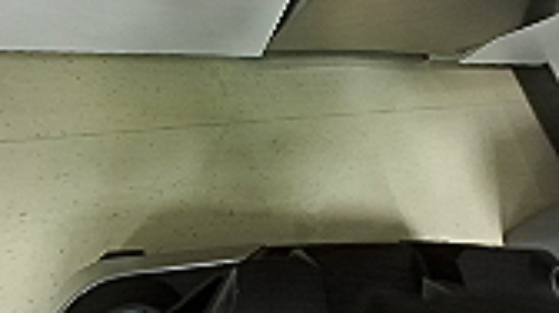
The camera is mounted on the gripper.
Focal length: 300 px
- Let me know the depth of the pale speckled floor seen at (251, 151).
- 64.1 cm.
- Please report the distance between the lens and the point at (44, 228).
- 46.8 cm.
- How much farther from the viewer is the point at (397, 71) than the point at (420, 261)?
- 50.7 cm.
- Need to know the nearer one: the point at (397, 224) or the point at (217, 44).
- The point at (217, 44).
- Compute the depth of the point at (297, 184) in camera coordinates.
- 65.7 cm.
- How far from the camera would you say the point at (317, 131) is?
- 72.6 cm.
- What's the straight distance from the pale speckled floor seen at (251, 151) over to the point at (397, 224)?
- 39.4 cm.
